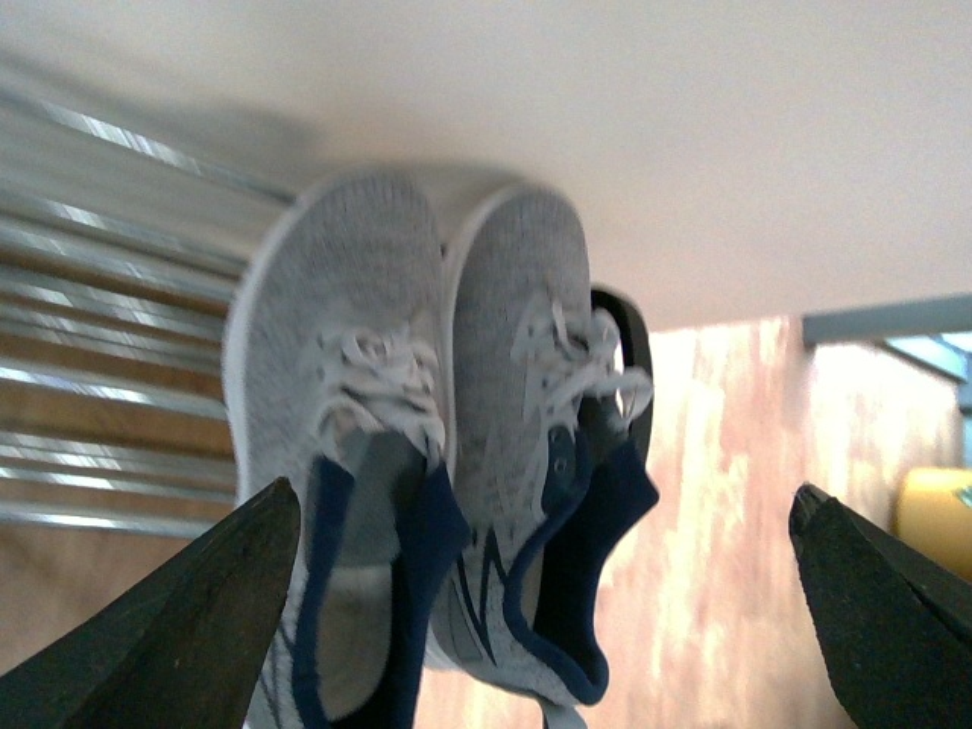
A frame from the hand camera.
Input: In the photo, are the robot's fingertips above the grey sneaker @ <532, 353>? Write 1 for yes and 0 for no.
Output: 0
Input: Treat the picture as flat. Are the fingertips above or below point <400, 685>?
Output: above
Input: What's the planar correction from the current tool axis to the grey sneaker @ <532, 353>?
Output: 0.013 metres to the right, 0.065 metres down
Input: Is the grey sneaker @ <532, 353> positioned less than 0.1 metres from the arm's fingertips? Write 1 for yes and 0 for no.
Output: 0
